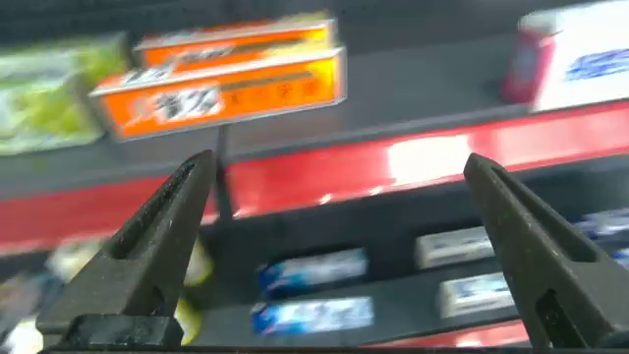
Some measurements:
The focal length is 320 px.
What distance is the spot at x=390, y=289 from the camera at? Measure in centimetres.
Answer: about 60.6cm
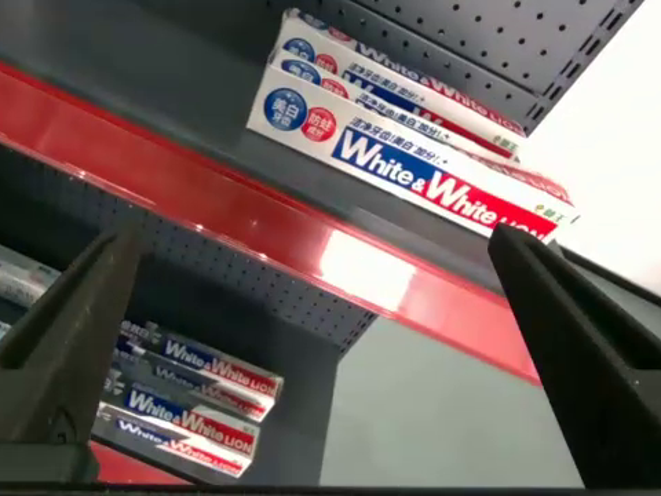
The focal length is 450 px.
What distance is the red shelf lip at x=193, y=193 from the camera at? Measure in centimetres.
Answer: about 24.8cm
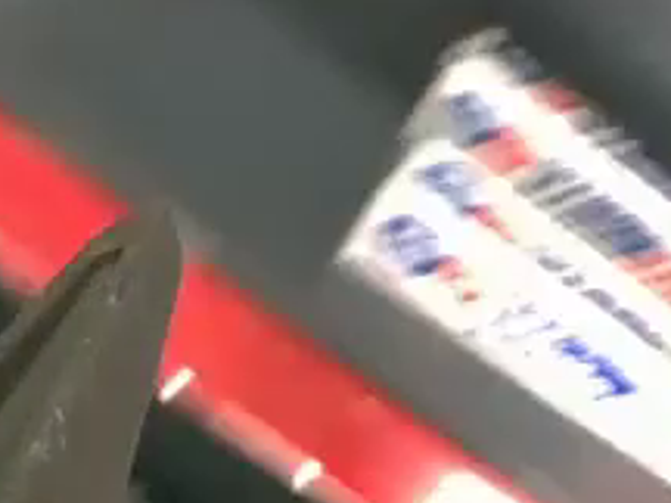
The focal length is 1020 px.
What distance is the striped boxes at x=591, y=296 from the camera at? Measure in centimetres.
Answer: about 35.5cm
